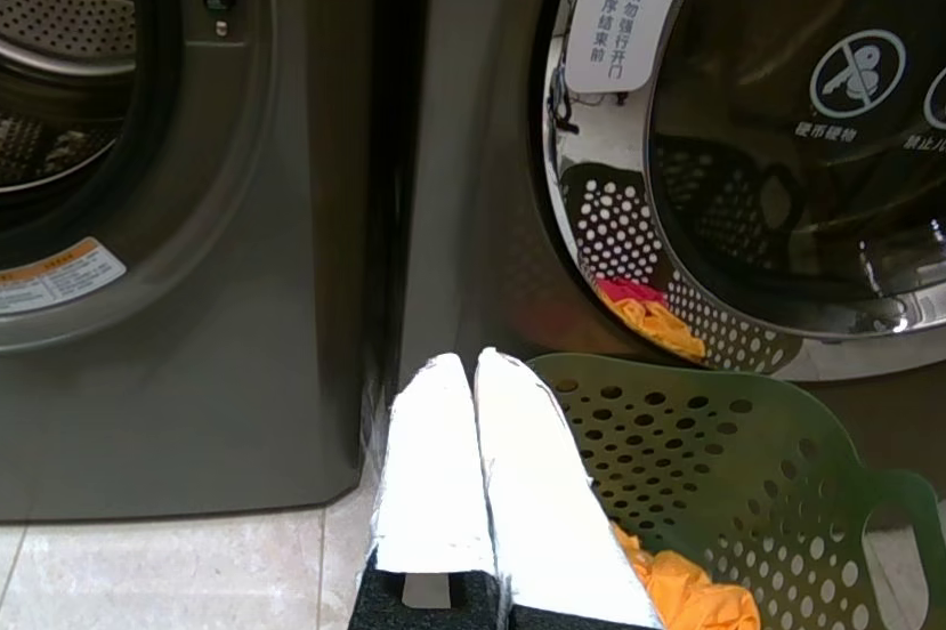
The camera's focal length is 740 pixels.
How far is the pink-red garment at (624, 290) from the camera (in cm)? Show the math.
Physical size: about 4.8 cm
Opposite edges: (600, 289), (662, 293)
Apparent size = sqrt((662 - 600)^2 + (293 - 289)^2) = 62 px
Distance from the camera = focal length * physical size / apparent size = 740 * 4.8 / 62 = 57.3 cm
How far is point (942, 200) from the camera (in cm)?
51.4
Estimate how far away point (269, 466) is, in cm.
78.3
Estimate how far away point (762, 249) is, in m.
0.55
